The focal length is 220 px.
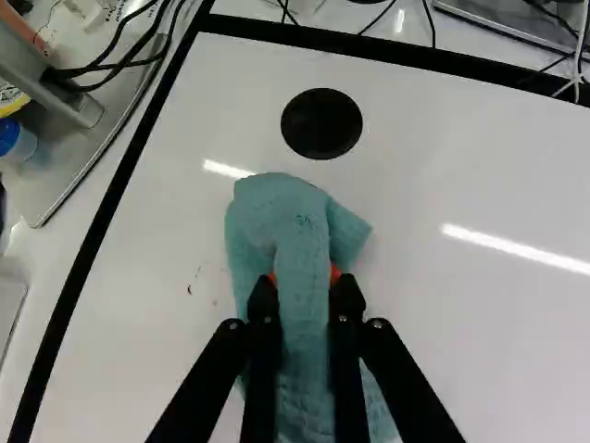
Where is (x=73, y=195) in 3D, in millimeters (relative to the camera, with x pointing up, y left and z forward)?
(36, 301, 306)

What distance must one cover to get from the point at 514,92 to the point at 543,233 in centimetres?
16.1

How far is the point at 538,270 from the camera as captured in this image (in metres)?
0.19

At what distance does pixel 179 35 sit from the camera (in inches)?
13.91

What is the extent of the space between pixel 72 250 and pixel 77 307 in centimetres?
11.2

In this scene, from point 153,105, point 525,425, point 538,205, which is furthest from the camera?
point 153,105

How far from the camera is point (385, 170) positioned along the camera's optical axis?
22.7 cm

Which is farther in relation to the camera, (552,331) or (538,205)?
(538,205)

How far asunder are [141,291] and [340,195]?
0.22m

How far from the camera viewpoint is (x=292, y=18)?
270 mm

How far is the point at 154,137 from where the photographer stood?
25.6 cm

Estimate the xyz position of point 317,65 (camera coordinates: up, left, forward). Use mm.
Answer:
(184, -26, 264)

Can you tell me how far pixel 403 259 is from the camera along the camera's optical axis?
20.4cm

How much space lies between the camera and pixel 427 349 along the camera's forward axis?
0.18 metres

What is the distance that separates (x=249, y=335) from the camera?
0.12 metres

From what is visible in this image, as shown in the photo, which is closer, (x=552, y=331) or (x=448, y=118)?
(x=552, y=331)

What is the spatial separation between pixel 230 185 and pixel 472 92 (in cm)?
28.7

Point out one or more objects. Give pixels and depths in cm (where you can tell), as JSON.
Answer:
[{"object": "towel", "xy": [286, 213]}, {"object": "round black disc", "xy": [321, 123], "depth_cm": 24.5}]
